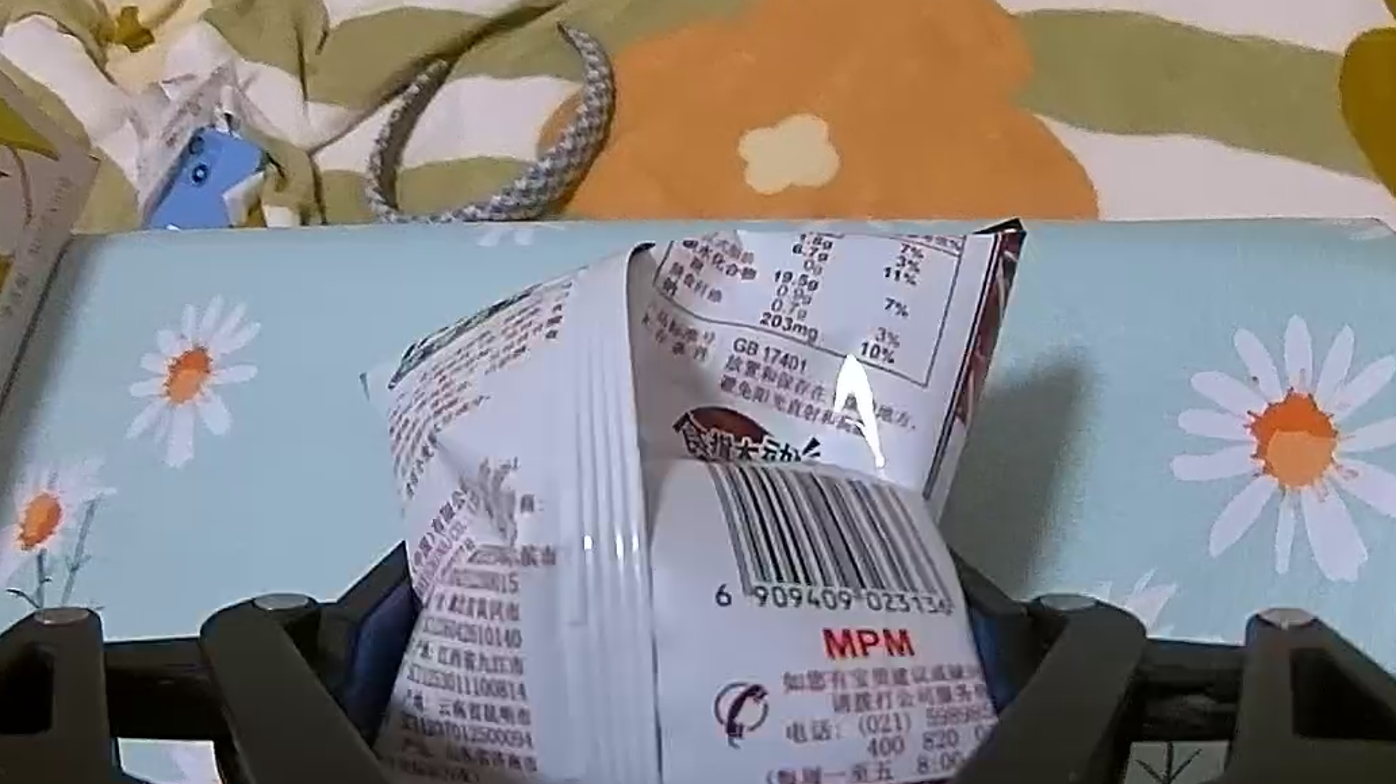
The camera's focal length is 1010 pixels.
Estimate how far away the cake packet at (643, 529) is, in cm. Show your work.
Actual size: about 6.2 cm
Edges: (407, 527), (938, 533)
Size in pixels = sqrt((938 - 407)^2 + (533 - 527)^2) = 531 px
Depth = focal length * actual size / size in pixels = 1010 * 6.2 / 531 = 11.8 cm
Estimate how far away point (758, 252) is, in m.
0.129
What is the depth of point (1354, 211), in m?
0.355
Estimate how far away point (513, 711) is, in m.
0.100
